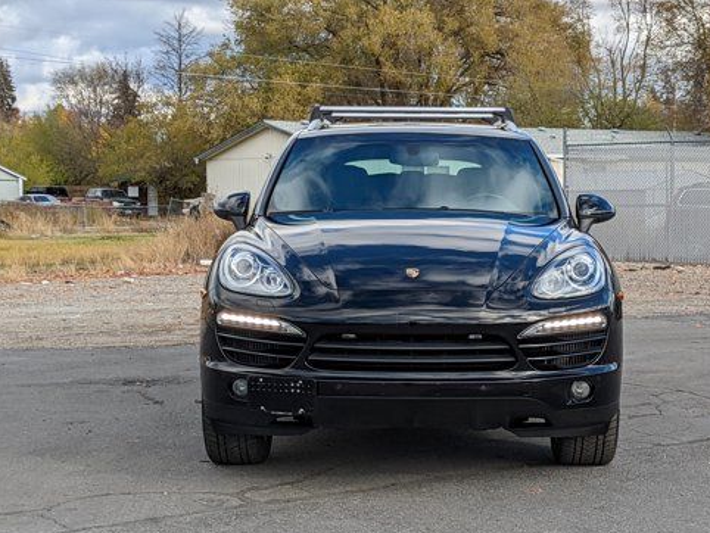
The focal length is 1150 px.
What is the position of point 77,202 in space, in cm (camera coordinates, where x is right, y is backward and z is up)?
(-1810, -7582, 417)

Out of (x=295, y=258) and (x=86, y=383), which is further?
(x=86, y=383)

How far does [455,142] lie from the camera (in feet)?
23.1

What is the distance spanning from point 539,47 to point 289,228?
176 ft

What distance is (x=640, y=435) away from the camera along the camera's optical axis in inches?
264

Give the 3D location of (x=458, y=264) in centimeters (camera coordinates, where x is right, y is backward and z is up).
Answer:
(49, -540, 1)

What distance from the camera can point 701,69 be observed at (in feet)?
180

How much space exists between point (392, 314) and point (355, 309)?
0.17m

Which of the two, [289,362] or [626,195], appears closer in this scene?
[289,362]

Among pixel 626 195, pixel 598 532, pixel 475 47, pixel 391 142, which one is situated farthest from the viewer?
pixel 475 47

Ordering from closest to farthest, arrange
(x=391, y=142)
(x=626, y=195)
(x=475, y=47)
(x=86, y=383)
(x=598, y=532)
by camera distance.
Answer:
(x=598, y=532) < (x=391, y=142) < (x=86, y=383) < (x=626, y=195) < (x=475, y=47)

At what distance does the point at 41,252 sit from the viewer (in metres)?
31.4

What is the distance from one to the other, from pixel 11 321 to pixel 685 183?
12737 mm

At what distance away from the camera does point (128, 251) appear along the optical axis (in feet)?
82.9

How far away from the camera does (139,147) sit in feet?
233

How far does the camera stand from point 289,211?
658cm

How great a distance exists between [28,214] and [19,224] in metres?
5.98

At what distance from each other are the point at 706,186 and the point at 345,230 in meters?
16.2

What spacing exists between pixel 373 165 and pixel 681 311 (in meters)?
8.56

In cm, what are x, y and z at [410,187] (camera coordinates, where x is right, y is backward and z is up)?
(32, -670, 46)

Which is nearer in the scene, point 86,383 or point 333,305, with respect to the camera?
point 333,305

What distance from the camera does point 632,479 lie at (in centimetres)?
562

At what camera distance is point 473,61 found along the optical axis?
59.1 metres
